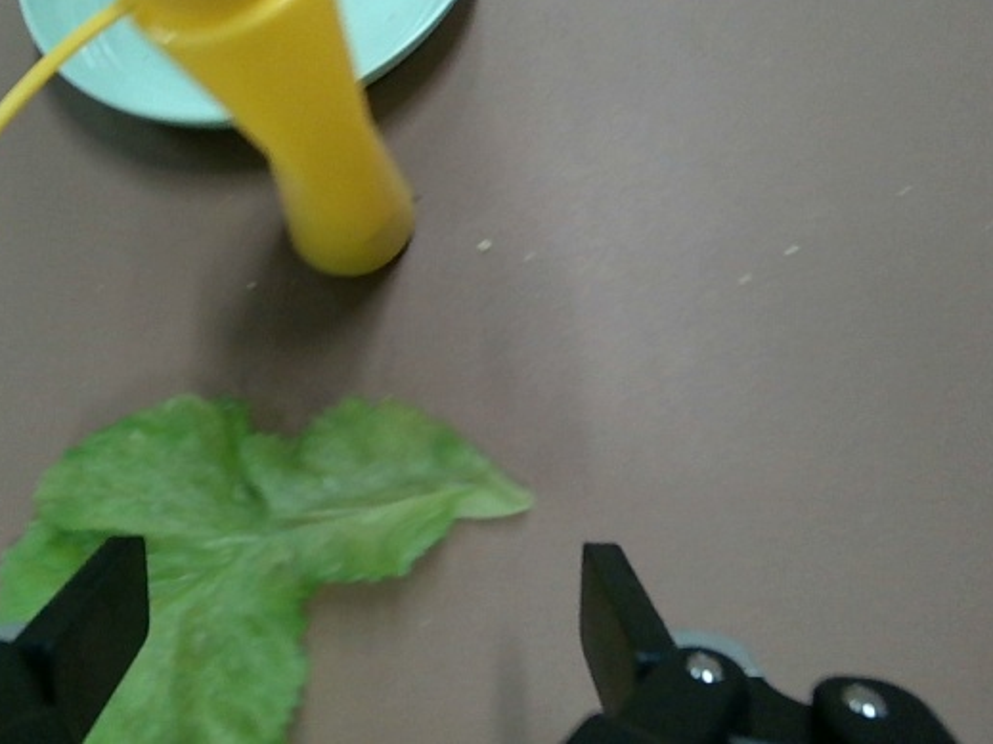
In this picture, the lettuce seen at x=234, y=532 is left of the gripper or right?
A) right
B) left
Answer: B) left
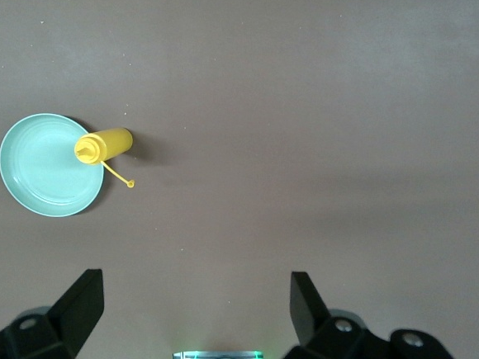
In this picture, the yellow mustard bottle seen at x=103, y=147 is left of the gripper or right?
A) left
B) right
Answer: A) left
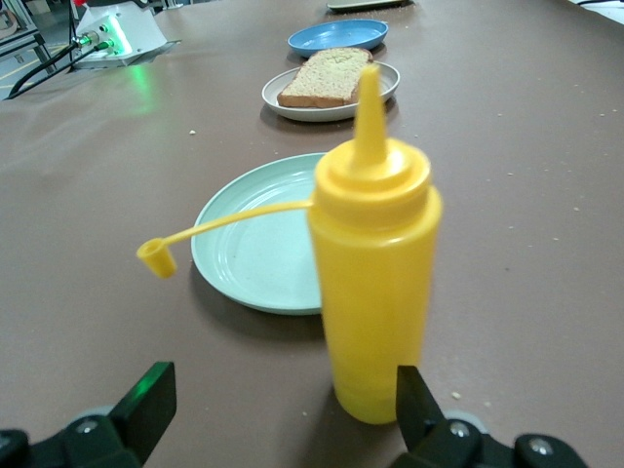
In this picture, the yellow squeeze bottle seen at x=375, y=283 is left of the gripper or right?
A) right
B) left
Answer: A) right
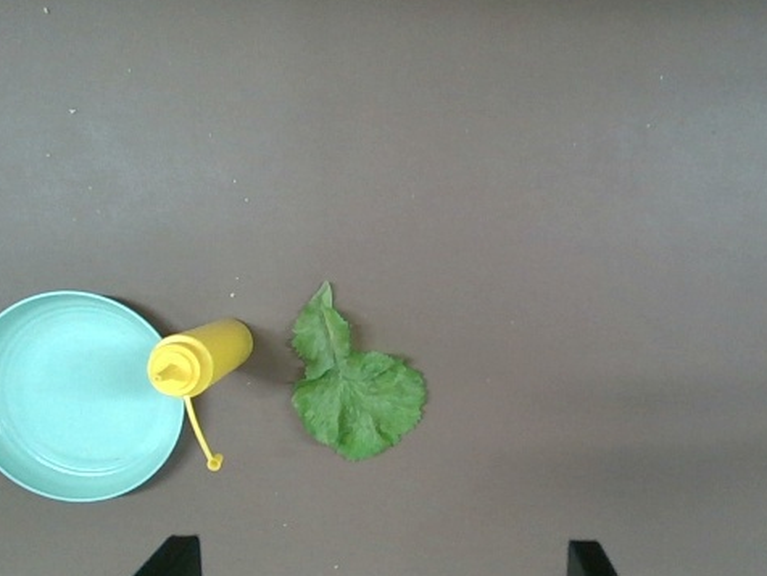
In this picture, the ruffled green lettuce leaf seen at x=350, y=392 is left of the gripper or right?
A) left
B) right
Answer: A) left
